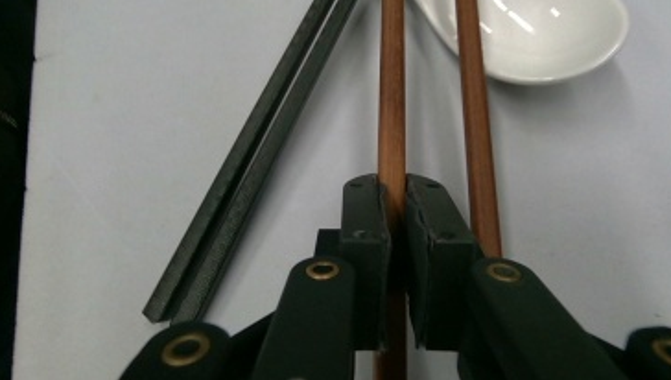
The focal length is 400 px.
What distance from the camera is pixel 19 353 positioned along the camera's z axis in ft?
0.367

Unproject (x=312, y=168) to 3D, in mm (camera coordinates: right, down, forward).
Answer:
(-7, -7, 122)

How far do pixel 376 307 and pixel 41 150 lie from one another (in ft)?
0.406

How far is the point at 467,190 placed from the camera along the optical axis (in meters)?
0.116

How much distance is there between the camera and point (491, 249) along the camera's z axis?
9.9 cm

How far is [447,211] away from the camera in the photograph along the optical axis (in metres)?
0.078

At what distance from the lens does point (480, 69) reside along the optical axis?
0.114 meters

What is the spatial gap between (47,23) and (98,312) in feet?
0.364

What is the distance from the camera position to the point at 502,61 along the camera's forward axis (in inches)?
4.42

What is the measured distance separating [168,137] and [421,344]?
100 mm

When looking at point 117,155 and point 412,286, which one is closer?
point 412,286

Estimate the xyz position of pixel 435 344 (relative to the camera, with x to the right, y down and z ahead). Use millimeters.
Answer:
(18, 28, 72)

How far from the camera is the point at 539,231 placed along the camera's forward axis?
0.111 meters

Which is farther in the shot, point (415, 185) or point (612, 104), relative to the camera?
point (612, 104)

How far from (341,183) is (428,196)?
0.040 meters

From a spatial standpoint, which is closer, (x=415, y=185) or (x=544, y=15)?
(x=415, y=185)

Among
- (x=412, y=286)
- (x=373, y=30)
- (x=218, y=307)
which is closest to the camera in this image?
(x=412, y=286)

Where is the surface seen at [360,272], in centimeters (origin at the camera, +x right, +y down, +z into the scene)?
(0.5, 1.4, 7.1)

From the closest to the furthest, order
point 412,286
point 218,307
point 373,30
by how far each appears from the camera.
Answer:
1. point 412,286
2. point 218,307
3. point 373,30

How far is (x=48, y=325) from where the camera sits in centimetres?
11.4

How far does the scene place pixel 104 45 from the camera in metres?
0.145

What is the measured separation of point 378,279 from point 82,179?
0.345ft
